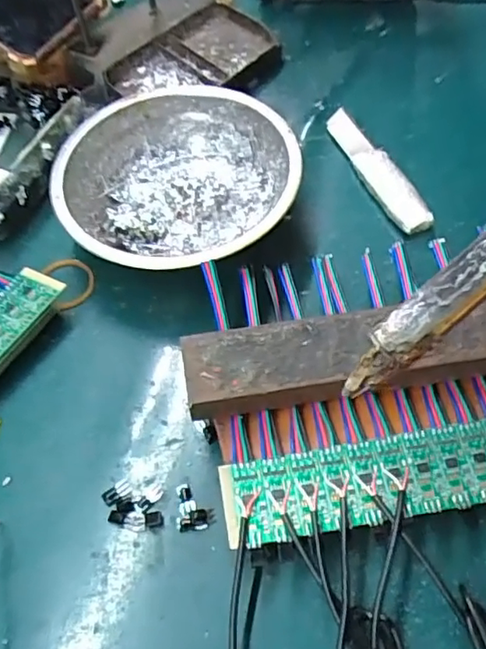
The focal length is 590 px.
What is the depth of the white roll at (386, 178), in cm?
34.5
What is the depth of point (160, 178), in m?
0.30
